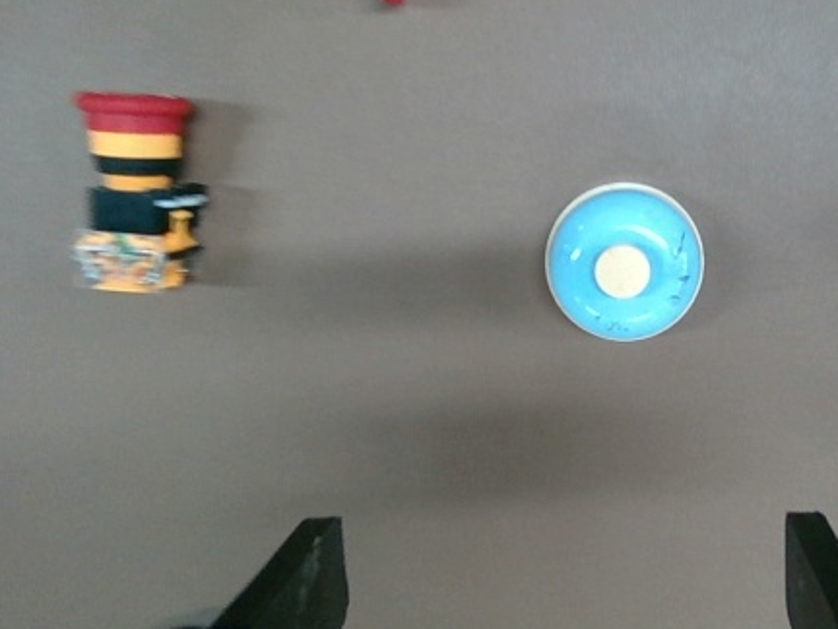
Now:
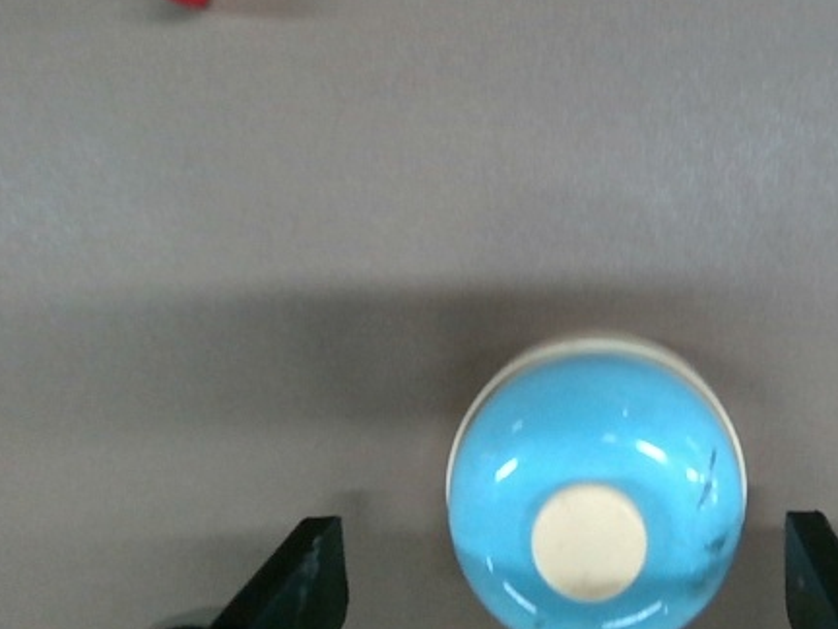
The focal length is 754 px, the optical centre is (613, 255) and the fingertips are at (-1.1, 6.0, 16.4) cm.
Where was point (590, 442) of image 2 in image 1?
[621, 228]
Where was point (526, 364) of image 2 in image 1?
[586, 198]
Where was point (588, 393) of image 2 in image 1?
[619, 205]
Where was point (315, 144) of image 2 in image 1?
[466, 80]
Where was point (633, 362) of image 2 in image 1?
[643, 193]
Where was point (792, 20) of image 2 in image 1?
[730, 3]
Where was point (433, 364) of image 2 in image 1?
[533, 202]
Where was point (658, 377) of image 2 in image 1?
[655, 200]
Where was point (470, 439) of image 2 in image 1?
[558, 237]
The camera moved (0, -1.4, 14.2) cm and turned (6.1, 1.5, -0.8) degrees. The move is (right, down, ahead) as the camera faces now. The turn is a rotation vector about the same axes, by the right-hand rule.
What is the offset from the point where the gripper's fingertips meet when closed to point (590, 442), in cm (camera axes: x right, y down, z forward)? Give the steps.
In image 1: (621, 228)
Lens distortion: small
Without the rotation = (621, 228) rotated by (-6.1, -1.5, 0.8) degrees = (601, 308)
Shift in y = 308 - 442 = -134 px
Pixels from centre = 308 - 255 = 53 px
Depth = (focal length * move down - pixels from centre * move ahead) / shift = (754 * (-1.4) - 53 * 14.2) / (-134) = (-1055.6 - 752.6) / (-134) = -1808.2 / (-134) = 13.5 cm
Right of the camera = (x - centre x) * depth / focal length = (590 - 613) * 13.5 / 754 = -0.4 cm
Down from the camera = (y - centre y) * depth / focal length = (442 - 255) * 13.5 / 754 = 3.3 cm
From the fingertips = (right, down, depth) - fingertips = (-0.4, 3.3, 13.5) - (-1.1, 6.0, 16.4) = (0.7, -2.7, -2.9) cm
Is that point where the fingertips would close? no
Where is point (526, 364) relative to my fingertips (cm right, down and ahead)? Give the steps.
In image 1: (586, 198)
Lens distortion: small
Without the rotation = (586, 198) rotated by (-6.1, -1.5, 0.8) degrees = (567, 278)
Shift in y = 278 - 364 = -86 px
Pixels from centre = 278 - 255 = 23 px
Depth = (focal length * move down - pixels from centre * move ahead) / shift = (754 * (-1.4) - 23 * 14.2) / (-86) = (-1055.6 - 326.6) / (-86) = -1382.2 / (-86) = 16.1 cm
Right of the camera = (x - centre x) * depth / focal length = (526 - 613) * 16.1 / 754 = -1.9 cm
Down from the camera = (y - centre y) * depth / focal length = (364 - 255) * 16.1 / 754 = 2.3 cm
From the fingertips = (right, down, depth) - fingertips = (-1.9, 2.3, 16.1) - (-1.1, 6.0, 16.4) = (-0.8, -3.7, -0.3) cm
Is that point where the fingertips would close? no
